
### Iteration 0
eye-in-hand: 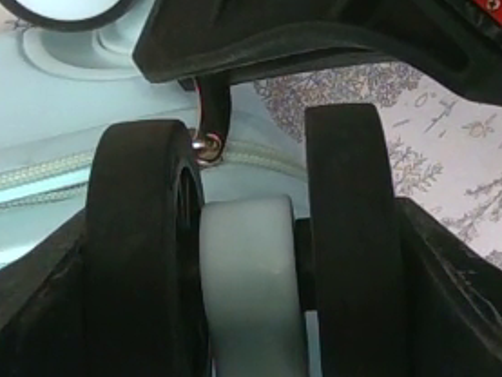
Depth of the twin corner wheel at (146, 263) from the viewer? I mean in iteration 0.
approximately 107 millimeters
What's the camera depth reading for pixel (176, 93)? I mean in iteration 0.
approximately 240 millimeters

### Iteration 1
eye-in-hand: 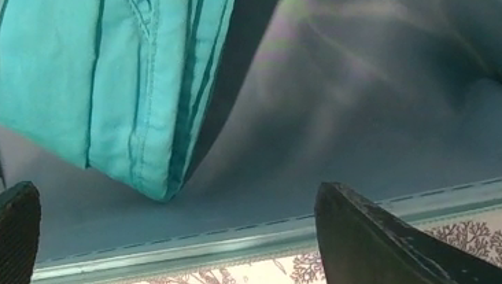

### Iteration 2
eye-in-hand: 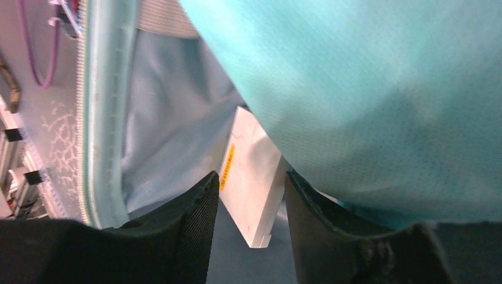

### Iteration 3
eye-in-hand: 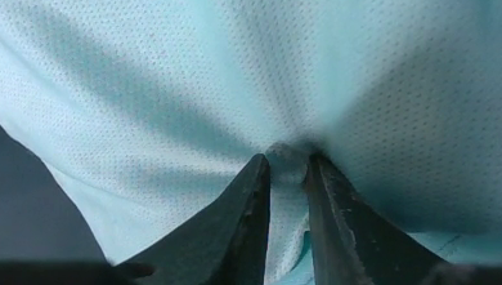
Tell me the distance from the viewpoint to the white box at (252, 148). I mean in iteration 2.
approximately 167 millimeters
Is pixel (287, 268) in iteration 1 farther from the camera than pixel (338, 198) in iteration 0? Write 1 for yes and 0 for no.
1

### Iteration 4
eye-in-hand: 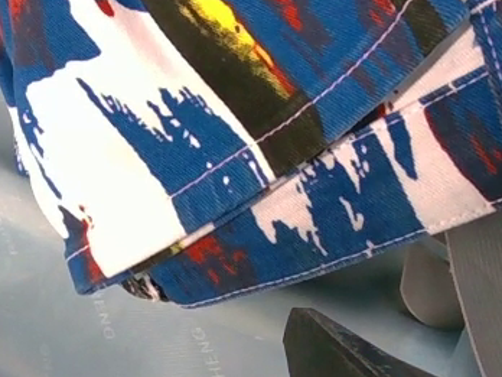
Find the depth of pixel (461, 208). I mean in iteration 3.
approximately 116 millimeters
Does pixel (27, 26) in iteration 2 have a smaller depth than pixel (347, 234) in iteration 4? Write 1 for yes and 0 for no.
0
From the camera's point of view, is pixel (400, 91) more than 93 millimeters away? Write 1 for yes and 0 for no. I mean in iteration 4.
1
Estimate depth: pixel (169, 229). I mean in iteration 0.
approximately 113 millimeters
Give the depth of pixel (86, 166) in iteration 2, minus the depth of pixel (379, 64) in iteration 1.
-136 millimeters
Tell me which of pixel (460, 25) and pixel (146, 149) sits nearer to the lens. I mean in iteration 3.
pixel (460, 25)
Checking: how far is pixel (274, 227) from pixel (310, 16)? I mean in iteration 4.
approximately 68 millimeters
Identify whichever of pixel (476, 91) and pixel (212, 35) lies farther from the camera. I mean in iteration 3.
pixel (212, 35)
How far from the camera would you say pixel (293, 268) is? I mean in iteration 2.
approximately 183 millimeters
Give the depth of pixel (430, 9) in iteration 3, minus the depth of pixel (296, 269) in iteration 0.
-34 millimeters
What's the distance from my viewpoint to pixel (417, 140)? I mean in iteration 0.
approximately 404 millimeters
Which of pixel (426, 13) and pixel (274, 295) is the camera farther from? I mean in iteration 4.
pixel (274, 295)
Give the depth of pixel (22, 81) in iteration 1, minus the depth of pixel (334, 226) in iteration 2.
151 millimeters
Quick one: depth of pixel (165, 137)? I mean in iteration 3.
approximately 148 millimeters
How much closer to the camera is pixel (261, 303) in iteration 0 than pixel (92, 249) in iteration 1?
101 millimeters
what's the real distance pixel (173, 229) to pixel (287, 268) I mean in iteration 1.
approximately 112 millimeters
